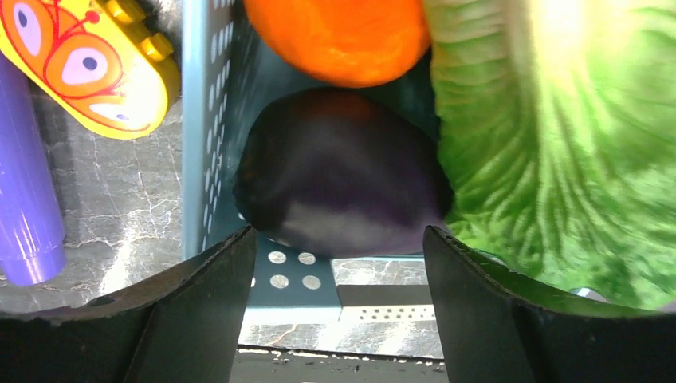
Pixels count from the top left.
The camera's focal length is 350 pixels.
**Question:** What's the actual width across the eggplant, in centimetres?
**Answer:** 9.1 cm

